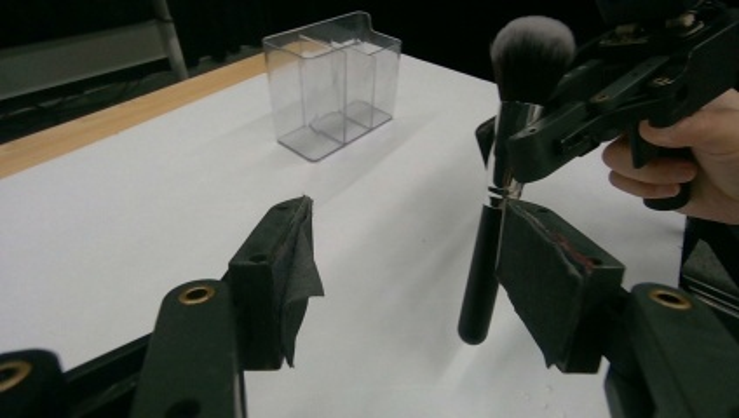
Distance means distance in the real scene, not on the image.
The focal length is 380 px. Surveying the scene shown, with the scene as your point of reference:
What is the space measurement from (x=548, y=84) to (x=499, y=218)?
6.3 cm

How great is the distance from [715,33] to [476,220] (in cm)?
18.7

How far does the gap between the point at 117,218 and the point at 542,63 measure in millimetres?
315

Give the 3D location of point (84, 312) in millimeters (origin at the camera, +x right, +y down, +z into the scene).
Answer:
(-181, 65, 237)

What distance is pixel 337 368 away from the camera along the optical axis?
221 mm

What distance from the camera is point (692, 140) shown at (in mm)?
187

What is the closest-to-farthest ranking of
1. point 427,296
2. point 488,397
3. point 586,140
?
point 586,140 < point 488,397 < point 427,296

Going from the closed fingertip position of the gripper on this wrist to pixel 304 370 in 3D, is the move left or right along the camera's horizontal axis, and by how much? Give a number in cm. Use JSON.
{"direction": "left", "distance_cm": 4.8}

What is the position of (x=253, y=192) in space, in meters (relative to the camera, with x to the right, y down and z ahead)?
(-0.101, -0.015, 0.329)

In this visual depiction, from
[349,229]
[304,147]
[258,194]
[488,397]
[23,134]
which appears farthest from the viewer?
[23,134]

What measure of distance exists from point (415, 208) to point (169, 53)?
1.649 meters

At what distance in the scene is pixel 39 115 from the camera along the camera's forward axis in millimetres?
1662

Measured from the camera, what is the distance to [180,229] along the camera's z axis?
294mm

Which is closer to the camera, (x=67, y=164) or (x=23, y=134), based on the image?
(x=67, y=164)

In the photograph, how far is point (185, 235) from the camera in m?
0.288

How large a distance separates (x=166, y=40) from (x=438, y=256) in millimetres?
1689

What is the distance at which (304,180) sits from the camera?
347mm

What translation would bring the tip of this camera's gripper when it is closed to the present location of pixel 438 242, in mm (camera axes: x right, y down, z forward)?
(44, 19, 185)

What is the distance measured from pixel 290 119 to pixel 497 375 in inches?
10.69

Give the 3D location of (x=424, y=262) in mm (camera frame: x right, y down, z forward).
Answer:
(41, 39, 284)

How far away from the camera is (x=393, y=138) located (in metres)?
0.406

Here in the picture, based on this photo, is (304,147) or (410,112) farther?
(410,112)

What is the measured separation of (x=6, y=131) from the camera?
1559mm

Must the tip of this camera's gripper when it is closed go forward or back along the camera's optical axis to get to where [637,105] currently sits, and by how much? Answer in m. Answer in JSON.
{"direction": "forward", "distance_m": 0.050}

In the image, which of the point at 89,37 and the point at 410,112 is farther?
the point at 89,37

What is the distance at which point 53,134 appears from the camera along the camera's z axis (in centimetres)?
41.0

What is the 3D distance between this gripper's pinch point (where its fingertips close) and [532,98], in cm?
10.1
